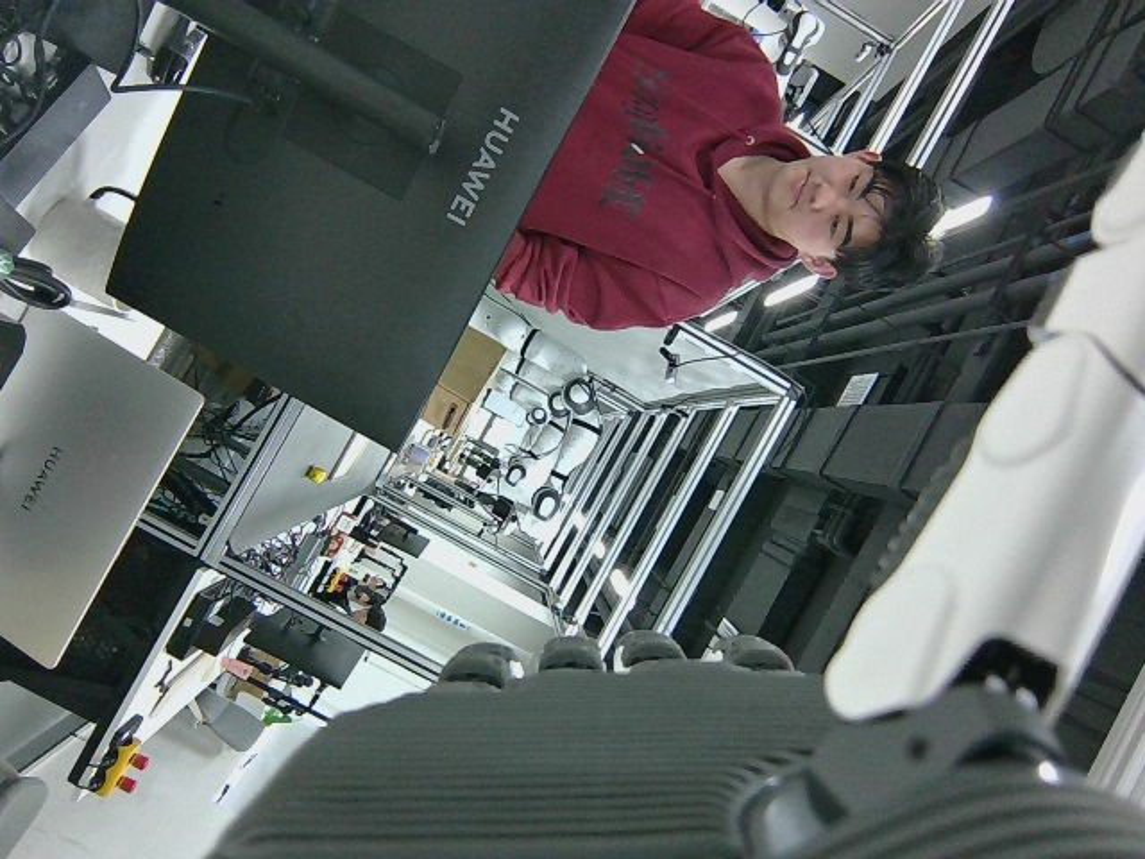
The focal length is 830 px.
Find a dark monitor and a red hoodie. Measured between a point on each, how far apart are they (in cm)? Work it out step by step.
Dark monitor: pixel (305, 240), depth ≈ 74.3 cm
Red hoodie: pixel (634, 237), depth ≈ 142.5 cm
Difference in the image plane ≈ 38.0 cm
Depth difference = 142.5 − 74.3 = 68.2 cm
Straight-line distance = √(difference in the image plane² + depth difference²) = √(38.0² + 68.2²) = 78.1 cm
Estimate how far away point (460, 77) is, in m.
0.718
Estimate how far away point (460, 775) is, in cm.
10.1
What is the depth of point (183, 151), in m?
0.743
